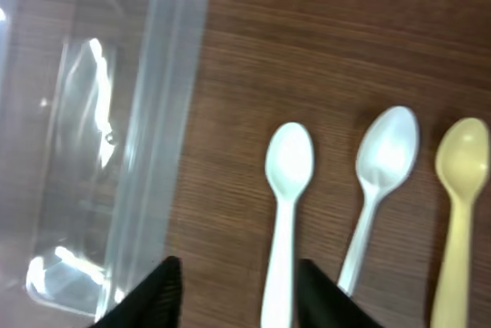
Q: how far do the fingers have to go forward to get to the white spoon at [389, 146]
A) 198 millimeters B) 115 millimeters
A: B
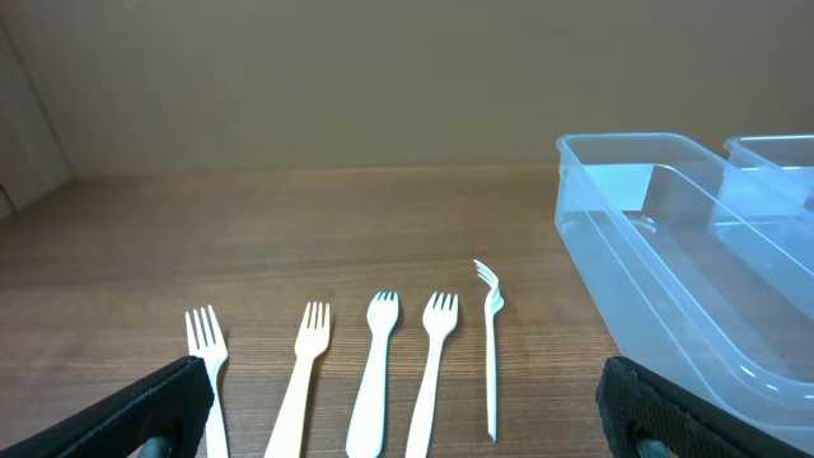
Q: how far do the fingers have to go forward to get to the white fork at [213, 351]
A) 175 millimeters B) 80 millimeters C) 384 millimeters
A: A
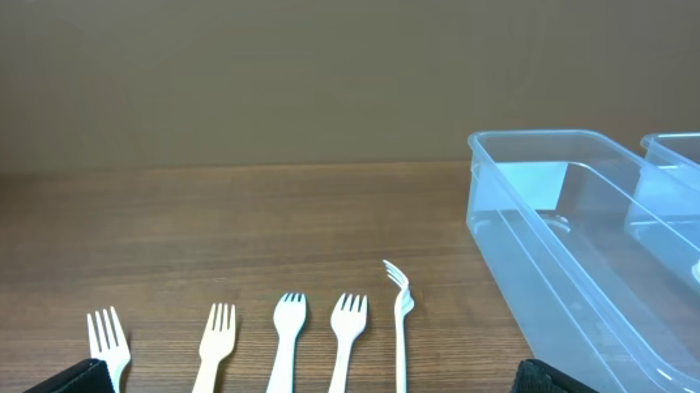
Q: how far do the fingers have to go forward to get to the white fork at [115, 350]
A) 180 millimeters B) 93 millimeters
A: A
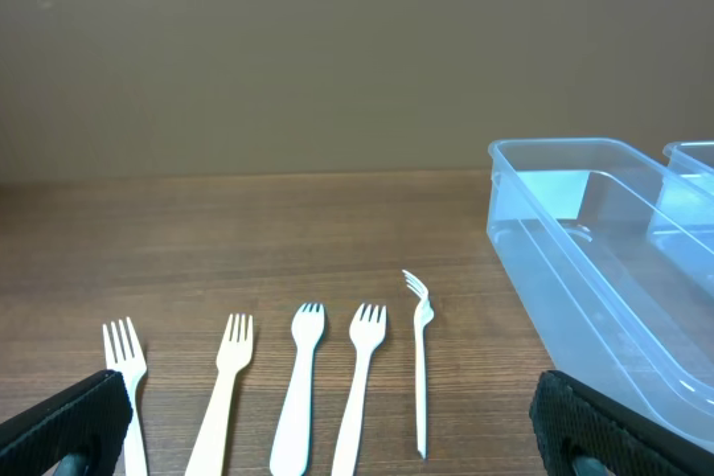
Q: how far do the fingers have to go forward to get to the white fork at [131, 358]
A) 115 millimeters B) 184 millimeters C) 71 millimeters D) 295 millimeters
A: B
